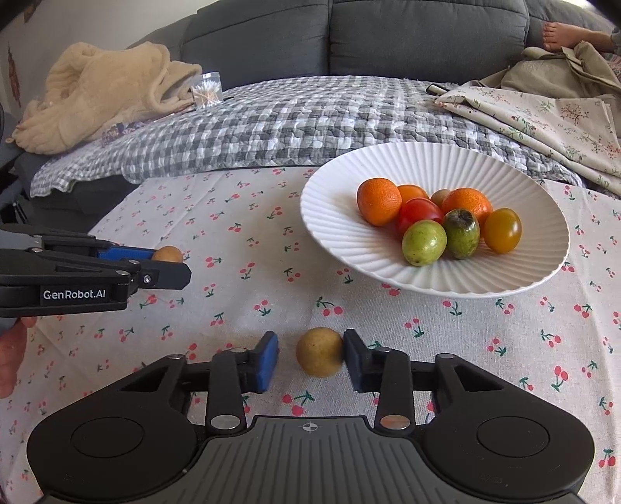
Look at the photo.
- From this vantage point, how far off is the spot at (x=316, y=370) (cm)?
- I'd say 13.4 cm.
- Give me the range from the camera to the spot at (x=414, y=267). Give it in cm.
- Roughly 17.3 cm.
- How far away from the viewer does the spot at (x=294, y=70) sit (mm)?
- About 733 mm.
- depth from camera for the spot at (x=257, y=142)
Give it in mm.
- Estimated at 365 mm.
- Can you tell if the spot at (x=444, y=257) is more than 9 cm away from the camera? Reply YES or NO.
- YES
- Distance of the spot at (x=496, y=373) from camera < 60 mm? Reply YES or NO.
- NO
